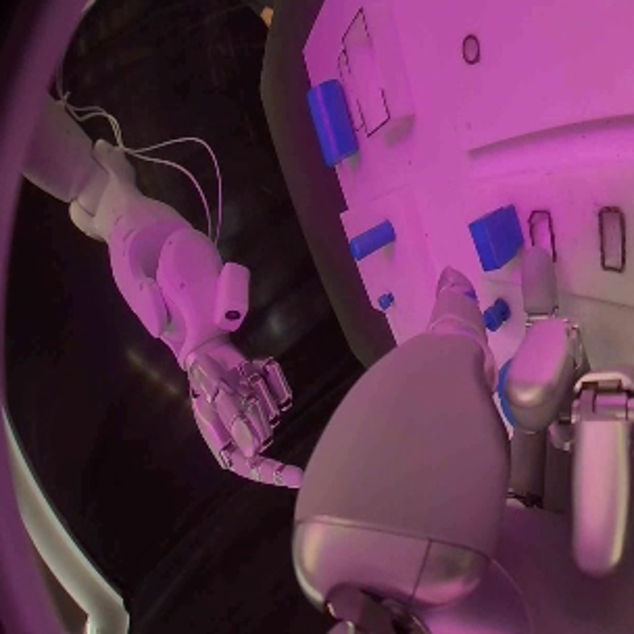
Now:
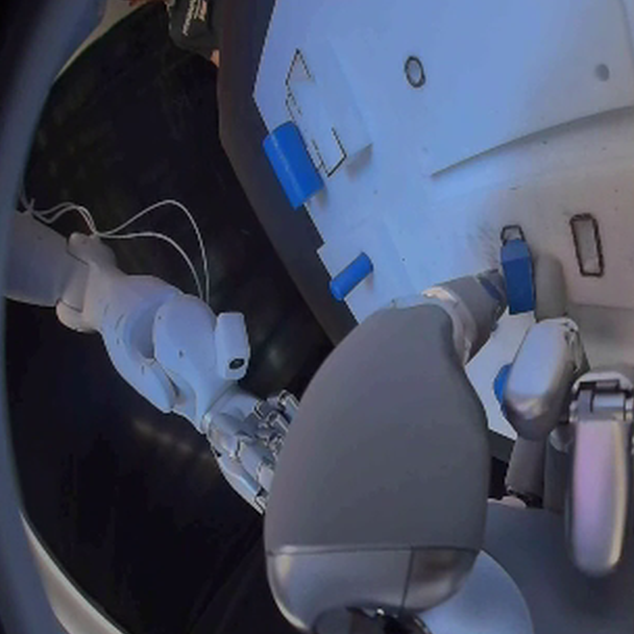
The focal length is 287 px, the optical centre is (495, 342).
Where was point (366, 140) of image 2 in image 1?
[410, 109]
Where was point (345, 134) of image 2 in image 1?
[392, 97]
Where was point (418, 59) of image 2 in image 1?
[476, 38]
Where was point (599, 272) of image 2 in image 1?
[620, 267]
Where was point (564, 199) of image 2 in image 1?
[595, 190]
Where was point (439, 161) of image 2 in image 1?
[480, 138]
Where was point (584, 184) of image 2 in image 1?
[616, 179]
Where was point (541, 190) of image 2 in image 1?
[574, 179]
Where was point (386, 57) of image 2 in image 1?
[445, 32]
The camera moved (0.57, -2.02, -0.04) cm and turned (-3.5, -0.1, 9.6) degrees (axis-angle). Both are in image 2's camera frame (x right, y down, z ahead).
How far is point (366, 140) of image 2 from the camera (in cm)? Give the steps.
Same point in image 1: (410, 109)
Lens distortion: too large to triangulate
Estimated depth: about 16.0 cm
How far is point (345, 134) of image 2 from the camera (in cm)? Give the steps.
Same point in image 1: (392, 97)
Lens distortion: too large to triangulate
Estimated depth: about 15.2 cm
